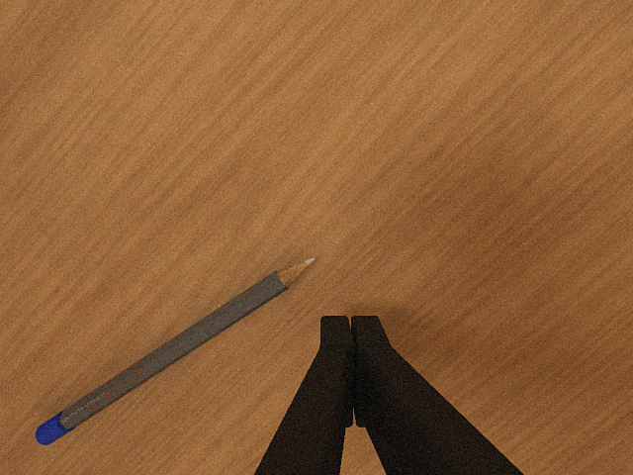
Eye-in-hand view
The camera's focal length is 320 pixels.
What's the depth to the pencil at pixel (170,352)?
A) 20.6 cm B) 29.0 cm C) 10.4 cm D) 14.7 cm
C)
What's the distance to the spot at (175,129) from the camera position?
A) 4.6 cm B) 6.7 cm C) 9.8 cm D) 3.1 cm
C)
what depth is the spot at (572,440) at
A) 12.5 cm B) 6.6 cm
A)
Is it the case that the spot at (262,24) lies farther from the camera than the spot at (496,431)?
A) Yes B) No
B)
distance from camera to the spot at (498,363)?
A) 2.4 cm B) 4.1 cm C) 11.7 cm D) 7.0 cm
C)
